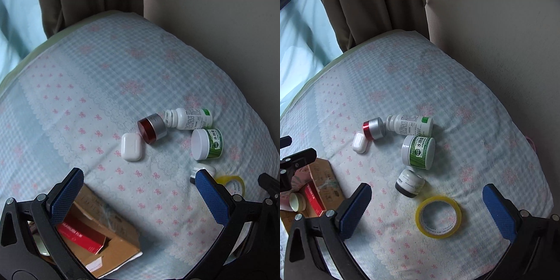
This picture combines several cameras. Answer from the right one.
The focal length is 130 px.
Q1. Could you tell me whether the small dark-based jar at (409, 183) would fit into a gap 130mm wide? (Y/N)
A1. Y

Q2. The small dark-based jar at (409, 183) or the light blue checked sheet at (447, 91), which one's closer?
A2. The small dark-based jar

